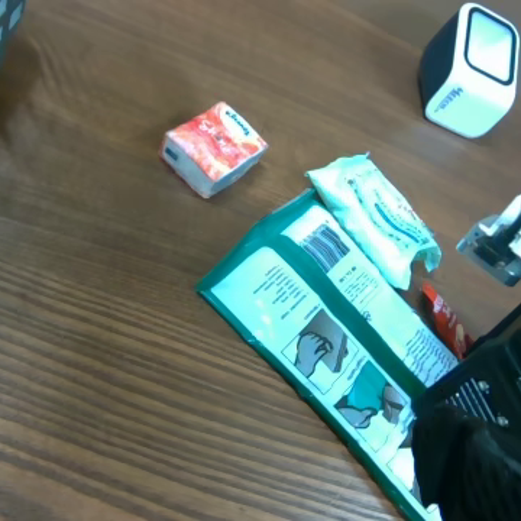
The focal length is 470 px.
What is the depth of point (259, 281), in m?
0.328
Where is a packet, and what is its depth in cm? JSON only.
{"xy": [378, 217], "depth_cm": 38.5}
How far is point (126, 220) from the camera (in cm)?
32.8
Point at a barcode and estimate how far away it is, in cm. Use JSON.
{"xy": [323, 243], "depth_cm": 36.0}
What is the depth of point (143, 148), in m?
0.366
